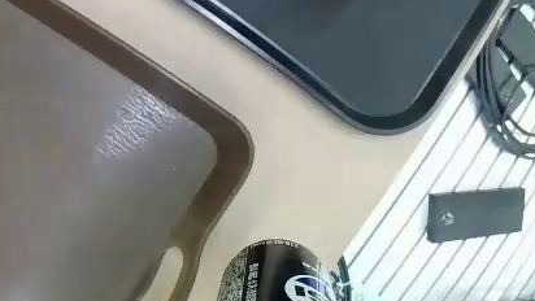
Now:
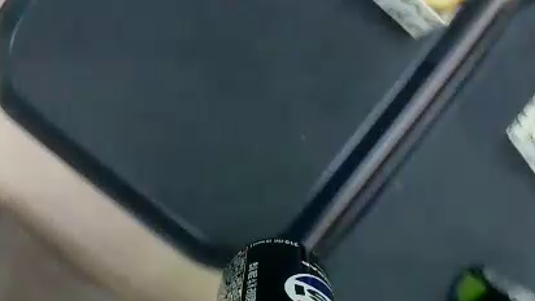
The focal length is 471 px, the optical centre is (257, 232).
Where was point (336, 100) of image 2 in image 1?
out of view
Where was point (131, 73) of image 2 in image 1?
out of view
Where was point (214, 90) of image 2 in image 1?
out of view
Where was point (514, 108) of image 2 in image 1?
out of view
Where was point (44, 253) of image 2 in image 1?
out of view
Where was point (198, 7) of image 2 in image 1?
out of view
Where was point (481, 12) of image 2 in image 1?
out of view
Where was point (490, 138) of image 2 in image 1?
out of view
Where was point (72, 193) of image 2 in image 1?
out of view
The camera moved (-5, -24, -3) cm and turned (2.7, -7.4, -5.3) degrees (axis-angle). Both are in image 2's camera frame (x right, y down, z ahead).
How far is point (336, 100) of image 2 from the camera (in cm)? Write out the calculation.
In image 1: out of view, so can't triangulate
Depth by eye ≈ 29.9 cm
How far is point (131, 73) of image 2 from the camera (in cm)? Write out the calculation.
In image 1: out of view, so can't triangulate
Depth by eye ≈ 28.9 cm
